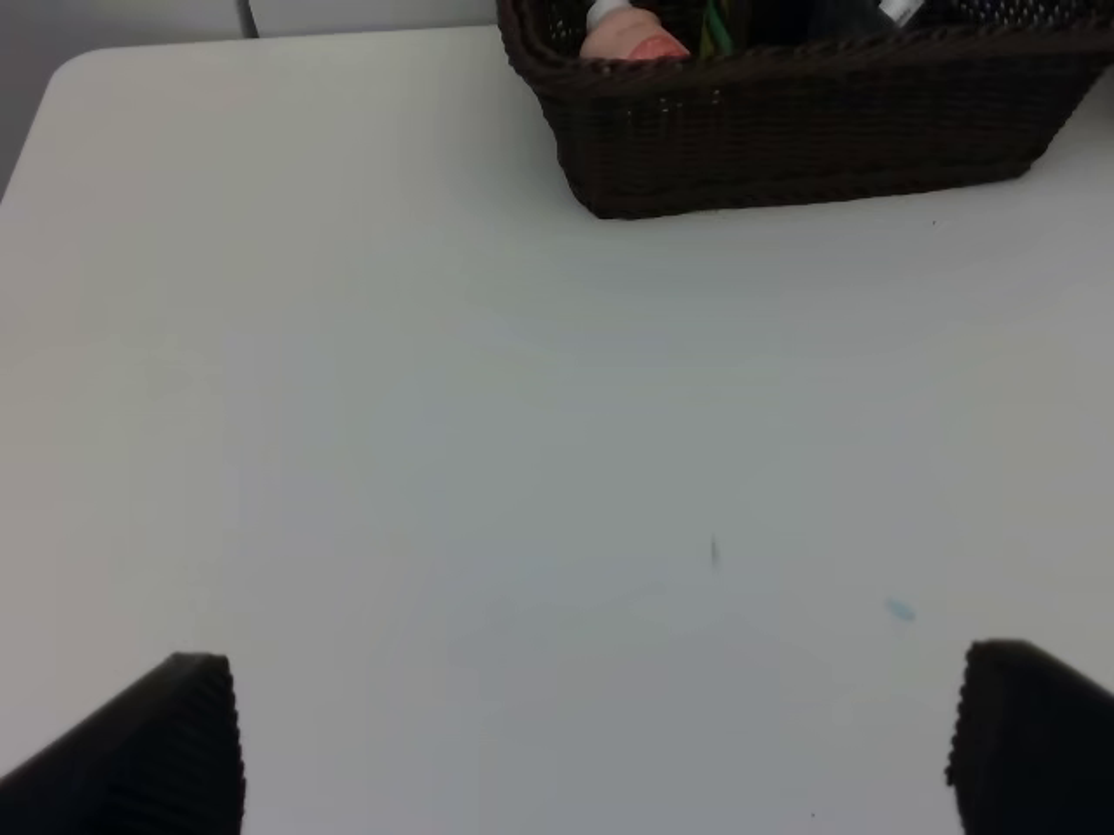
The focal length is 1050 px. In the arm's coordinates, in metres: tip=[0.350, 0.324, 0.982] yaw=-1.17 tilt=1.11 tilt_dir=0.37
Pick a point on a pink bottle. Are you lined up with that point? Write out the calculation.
Pink bottle: at (624, 33)
Where the gripper would land if it went straight down: below the picture
Gap right in the picture ≈ 0.034 m
Gap up in the picture ≈ 0.396 m
Picture right, in the arm's axes = (cos(yaw), sin(yaw)) = (cos(-1.17), sin(-1.17)) = (0.390, -0.921)
Picture up, in the arm's axes = (-sin(yaw), cos(yaw)) = (0.921, 0.390)
Move = gap right × picture right + gap up × picture up = 0.034 × (0.390, -0.921) + 0.396 × (0.921, 0.390) = (0.378, 0.123) m
Target = tip + move = (0.350, 0.324) + (0.378, 0.123) = (0.728, 0.447) m
Length of the move = √(0.378² + 0.123²) = 0.398 m
Lined up (within 0.02 m)? 0.398 ≥ 0.02, so no
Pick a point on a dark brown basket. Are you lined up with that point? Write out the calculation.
Dark brown basket: at (949, 103)
Where the gripper would land if it went straight down: below the picture
Gap right in the picture ≈ 0.172 m
Gap up in the picture ≈ 0.344 m
Picture right, in the arm's axes = (cos(yaw), sin(yaw)) = (cos(-1.17), sin(-1.17)) = (0.390, -0.921)
Picture up, in the arm's axes = (-sin(yaw), cos(yaw)) = (0.921, 0.390)
Move = gap right × picture right + gap up × picture up = 0.172 × (0.390, -0.921) + 0.344 × (0.921, 0.390) = (0.384, -0.024) m
Target = tip + move = (0.350, 0.324) + (0.384, -0.024) = (0.734, 0.300) m
Length of the move = √(0.384² + (-0.024)²) = 0.385 m
Lined up (within 0.02 m)? 0.385 ≥ 0.02, so no
